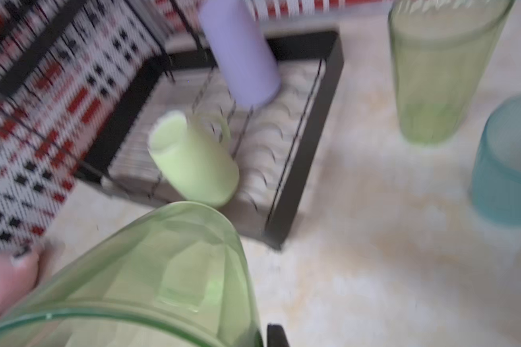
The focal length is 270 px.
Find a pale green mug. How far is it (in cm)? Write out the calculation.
Location: (198, 168)
Edges: (158, 167), (227, 151)
Apparent size = √((227 - 158)² + (167 - 151)²) = 71 px
Physical size ≈ 8.9 cm
Distance = focal length × physical size / apparent size = 270 × 8.9 / 71 = 33.8 cm
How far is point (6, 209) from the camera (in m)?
0.554
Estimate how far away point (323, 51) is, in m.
0.395
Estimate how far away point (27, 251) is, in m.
0.490
